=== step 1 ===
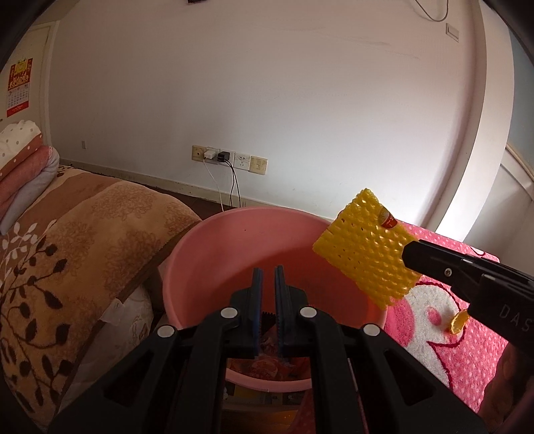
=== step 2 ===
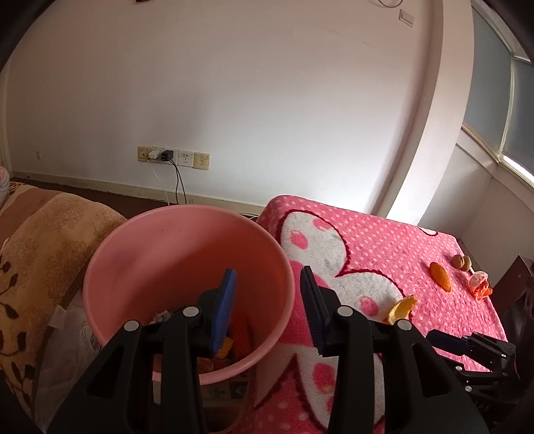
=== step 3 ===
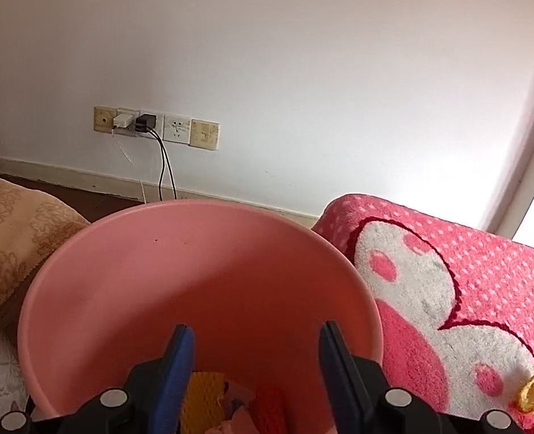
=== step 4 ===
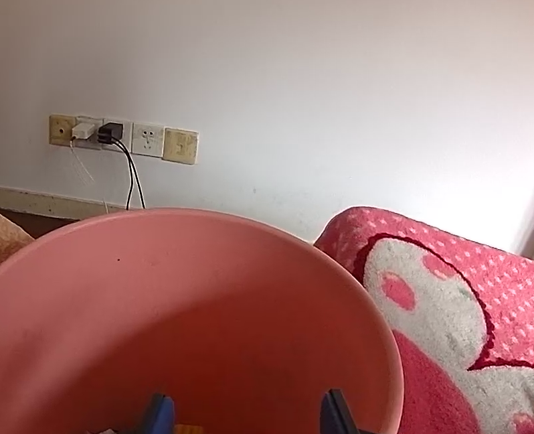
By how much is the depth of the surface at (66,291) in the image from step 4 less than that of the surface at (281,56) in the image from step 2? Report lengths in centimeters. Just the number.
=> 43.1
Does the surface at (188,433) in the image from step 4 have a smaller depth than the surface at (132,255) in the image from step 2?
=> no
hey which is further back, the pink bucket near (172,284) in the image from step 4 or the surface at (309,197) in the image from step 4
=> surface at (309,197) in the image from step 4
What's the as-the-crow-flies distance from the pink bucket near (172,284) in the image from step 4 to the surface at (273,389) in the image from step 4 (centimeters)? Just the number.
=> 10.6
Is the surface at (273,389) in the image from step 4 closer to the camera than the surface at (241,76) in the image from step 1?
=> yes
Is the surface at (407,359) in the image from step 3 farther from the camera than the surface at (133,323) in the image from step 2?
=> yes
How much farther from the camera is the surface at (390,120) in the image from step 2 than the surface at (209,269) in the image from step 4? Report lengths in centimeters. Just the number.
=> 51.7
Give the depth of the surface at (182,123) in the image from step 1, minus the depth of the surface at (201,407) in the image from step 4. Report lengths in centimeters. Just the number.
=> 65.6
